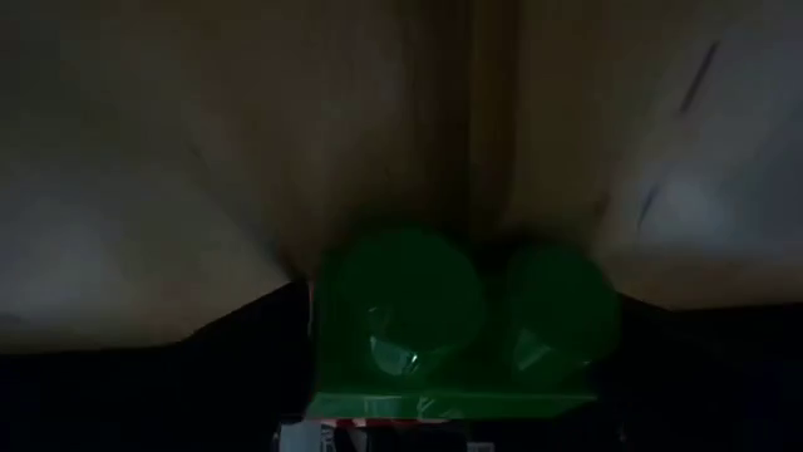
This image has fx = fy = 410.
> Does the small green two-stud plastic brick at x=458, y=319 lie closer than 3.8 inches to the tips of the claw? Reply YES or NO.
YES
